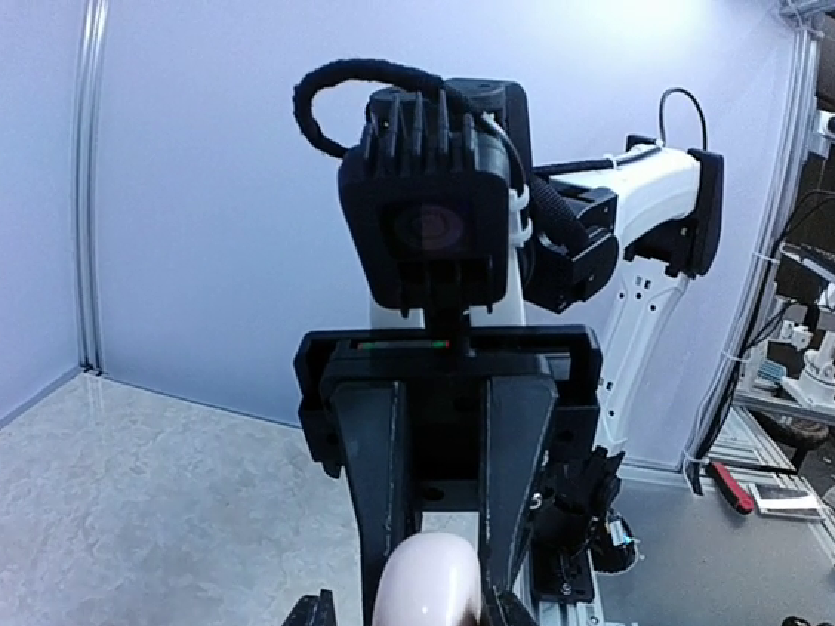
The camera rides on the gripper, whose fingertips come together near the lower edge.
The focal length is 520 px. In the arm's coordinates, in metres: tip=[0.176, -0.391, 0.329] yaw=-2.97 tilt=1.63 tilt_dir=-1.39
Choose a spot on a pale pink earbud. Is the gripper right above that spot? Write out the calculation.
Pale pink earbud: at (425, 620)
Going straight down, the gripper lands at: (406, 614)
Gap right in the image ≈ 0.002 m
Gap up in the image ≈ -0.005 m
Image right, in the arm's axes = (cos(yaw), sin(yaw)) = (cos(-2.97), sin(-2.97)) = (-0.985, -0.171)
Image up, in the arm's axes = (-sin(yaw), cos(yaw)) = (0.171, -0.985)
Move = gap right × image right + gap up × image up = 0.002 × (-0.985, -0.171) + (-0.005) × (0.171, -0.985) = (-0.003, 0.005) m
New position = tip + move = (0.176, -0.391) + (-0.003, 0.005) = (0.173, -0.386) m
Distance to move = √((-0.003)² + 0.005²) = 0.006 m
Lined up (within 0.02 m)? 0.006 < 0.02, so yes
